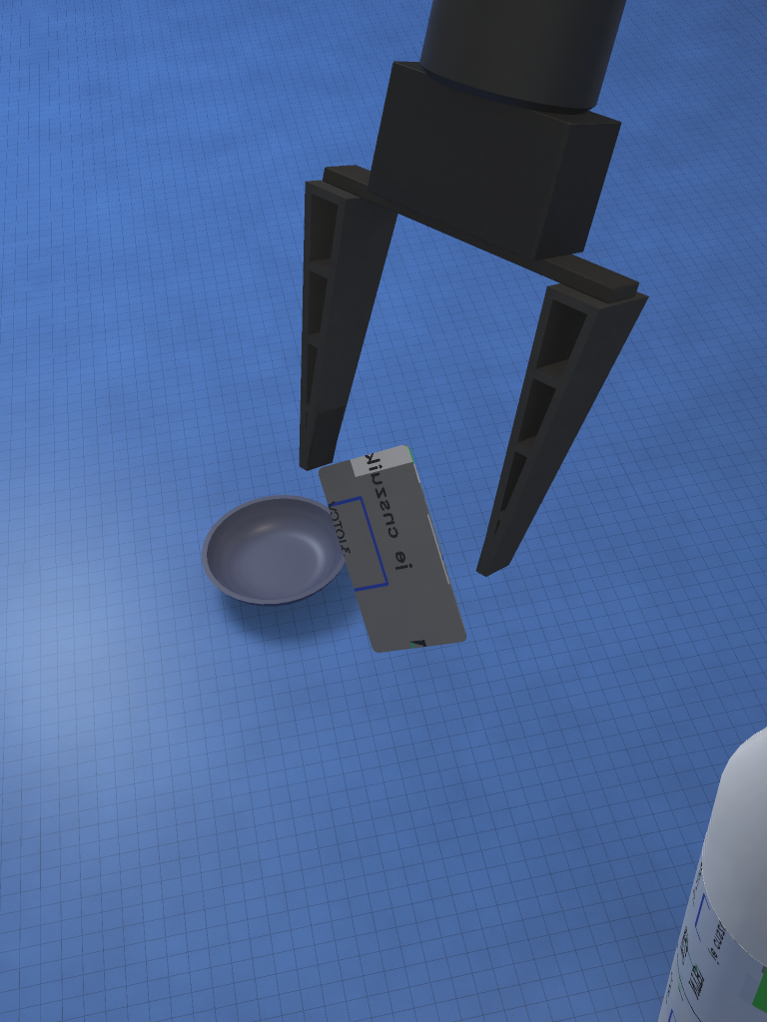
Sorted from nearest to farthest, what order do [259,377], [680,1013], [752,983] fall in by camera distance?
1. [752,983]
2. [680,1013]
3. [259,377]

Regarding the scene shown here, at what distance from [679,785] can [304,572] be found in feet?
0.784

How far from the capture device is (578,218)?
17.07 inches

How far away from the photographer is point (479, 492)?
2.440 feet

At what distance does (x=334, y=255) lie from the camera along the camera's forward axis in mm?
480

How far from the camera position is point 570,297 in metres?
0.417

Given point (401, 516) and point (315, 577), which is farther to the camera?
point (315, 577)

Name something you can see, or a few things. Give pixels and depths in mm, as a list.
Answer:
- bowl (273,551): 713 mm

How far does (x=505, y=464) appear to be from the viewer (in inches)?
18.04

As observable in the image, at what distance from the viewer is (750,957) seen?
0.382 metres

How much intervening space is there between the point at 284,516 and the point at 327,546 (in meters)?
0.035

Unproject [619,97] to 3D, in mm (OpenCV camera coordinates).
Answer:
(209, -367, 1081)

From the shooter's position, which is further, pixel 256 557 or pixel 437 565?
pixel 256 557

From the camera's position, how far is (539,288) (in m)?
0.887

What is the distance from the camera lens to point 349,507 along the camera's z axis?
0.531 m

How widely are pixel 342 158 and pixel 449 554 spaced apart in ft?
1.523

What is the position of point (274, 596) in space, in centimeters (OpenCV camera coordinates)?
(-6.2, 4.8, 68.9)

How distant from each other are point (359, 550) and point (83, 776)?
0.202m
